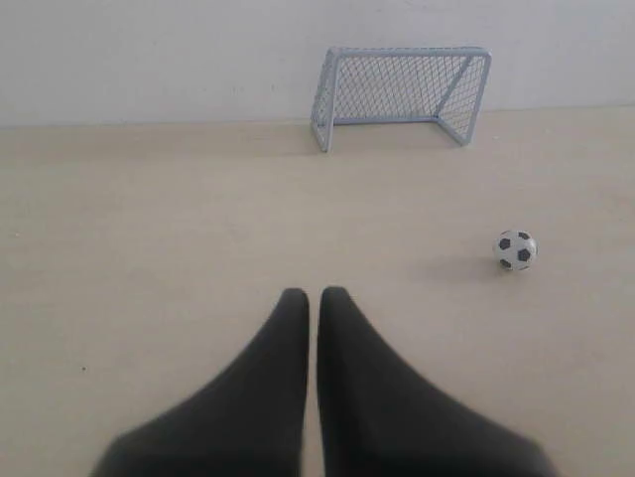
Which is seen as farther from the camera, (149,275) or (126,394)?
(149,275)

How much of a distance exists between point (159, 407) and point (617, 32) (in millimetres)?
820

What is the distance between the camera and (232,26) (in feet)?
2.039

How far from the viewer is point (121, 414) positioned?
30.9cm

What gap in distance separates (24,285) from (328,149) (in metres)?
0.363

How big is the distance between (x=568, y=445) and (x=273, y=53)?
545 millimetres

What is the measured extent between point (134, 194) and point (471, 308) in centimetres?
35.4

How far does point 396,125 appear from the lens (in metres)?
0.703

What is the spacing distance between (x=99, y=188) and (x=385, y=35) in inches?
16.75

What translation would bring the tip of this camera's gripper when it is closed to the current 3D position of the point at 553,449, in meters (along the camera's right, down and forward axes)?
(0.143, 0.110, 0.182)

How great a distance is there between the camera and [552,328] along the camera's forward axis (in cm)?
38.1

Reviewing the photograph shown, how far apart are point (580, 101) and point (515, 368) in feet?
2.076

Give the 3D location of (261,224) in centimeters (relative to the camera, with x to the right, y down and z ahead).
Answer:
(-5.4, 0.8, 48.2)

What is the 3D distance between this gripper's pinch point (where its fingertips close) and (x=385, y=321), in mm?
268

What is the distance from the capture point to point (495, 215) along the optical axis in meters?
0.516

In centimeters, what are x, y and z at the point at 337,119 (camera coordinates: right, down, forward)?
(3.1, -13.6, 68.9)

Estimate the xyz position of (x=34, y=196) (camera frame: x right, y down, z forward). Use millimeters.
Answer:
(-289, -21, 507)

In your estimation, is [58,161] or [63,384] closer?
[63,384]

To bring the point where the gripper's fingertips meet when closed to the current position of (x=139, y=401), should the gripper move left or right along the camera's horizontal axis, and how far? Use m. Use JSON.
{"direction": "left", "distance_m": 0.115}

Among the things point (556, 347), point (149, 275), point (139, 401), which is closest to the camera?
point (139, 401)

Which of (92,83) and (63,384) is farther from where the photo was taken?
(92,83)

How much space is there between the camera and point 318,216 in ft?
1.629

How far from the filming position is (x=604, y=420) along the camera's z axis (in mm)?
314

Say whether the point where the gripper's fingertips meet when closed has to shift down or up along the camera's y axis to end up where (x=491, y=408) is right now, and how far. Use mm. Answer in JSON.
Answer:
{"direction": "down", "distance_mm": 91}

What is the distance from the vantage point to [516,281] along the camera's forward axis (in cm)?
42.5

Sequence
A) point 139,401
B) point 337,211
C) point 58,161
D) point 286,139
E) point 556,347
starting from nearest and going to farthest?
point 139,401 < point 556,347 < point 337,211 < point 58,161 < point 286,139

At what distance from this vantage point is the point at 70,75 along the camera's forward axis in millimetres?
614
